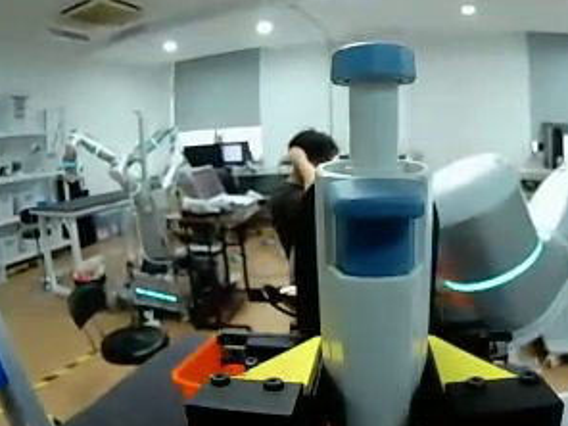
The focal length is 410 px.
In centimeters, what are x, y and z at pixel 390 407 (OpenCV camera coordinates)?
(2.4, 4.9, 9.2)

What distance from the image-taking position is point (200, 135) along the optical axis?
619.0 centimetres

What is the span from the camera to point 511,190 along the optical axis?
30.8 cm

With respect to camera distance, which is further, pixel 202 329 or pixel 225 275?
pixel 225 275

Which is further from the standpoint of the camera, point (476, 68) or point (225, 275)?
point (476, 68)

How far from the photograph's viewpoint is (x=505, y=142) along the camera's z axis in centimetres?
459.3

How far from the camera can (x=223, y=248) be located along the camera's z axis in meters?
3.07

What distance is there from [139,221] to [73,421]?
2499 millimetres

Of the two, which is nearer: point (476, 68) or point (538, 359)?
point (538, 359)

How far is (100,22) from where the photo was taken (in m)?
3.85

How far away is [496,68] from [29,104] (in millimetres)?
5829

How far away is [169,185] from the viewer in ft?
10.37

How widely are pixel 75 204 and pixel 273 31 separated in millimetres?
3105

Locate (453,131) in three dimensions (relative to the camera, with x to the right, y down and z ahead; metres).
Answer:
(2.148, -1.043, 4.805)

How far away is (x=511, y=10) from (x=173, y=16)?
3.69m

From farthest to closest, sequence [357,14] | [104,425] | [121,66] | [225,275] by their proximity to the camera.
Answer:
[121,66] → [357,14] → [225,275] → [104,425]

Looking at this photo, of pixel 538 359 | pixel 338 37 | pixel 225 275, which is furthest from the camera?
pixel 338 37

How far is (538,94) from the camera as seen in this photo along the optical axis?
431.6cm

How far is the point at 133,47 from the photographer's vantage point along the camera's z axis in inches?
189.86

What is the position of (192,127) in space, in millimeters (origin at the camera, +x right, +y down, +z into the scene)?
(-1471, -1310, 6248)

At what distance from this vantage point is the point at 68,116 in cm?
466.0

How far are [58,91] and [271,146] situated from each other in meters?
3.11

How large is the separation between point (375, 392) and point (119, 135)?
6.07 meters
